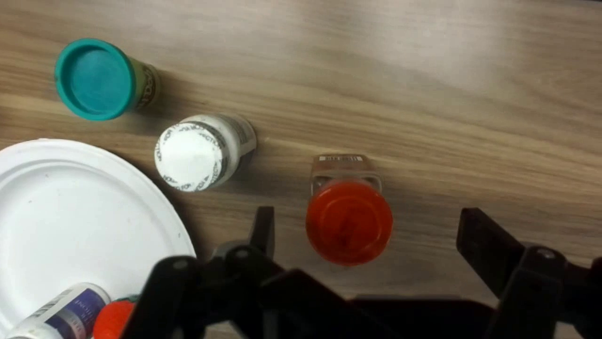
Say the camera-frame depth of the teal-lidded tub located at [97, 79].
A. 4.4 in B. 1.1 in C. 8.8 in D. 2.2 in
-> C.
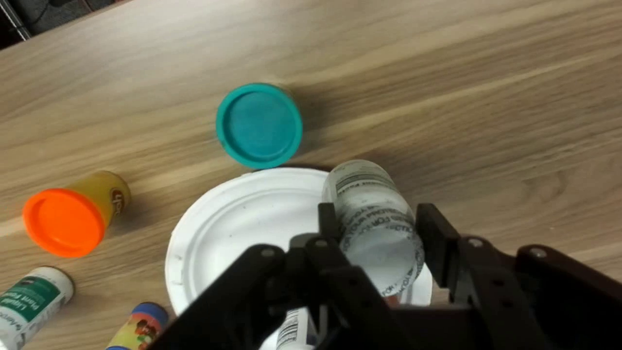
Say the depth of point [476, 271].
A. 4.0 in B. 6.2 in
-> A.
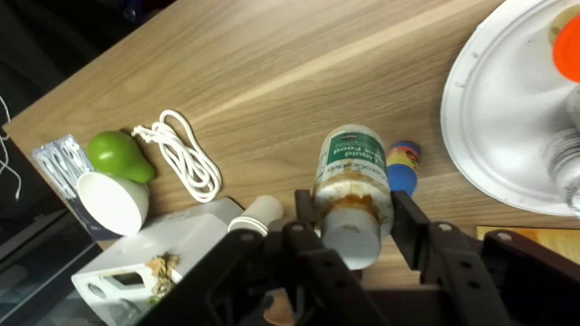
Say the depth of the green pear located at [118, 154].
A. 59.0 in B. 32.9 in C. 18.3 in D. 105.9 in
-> C.
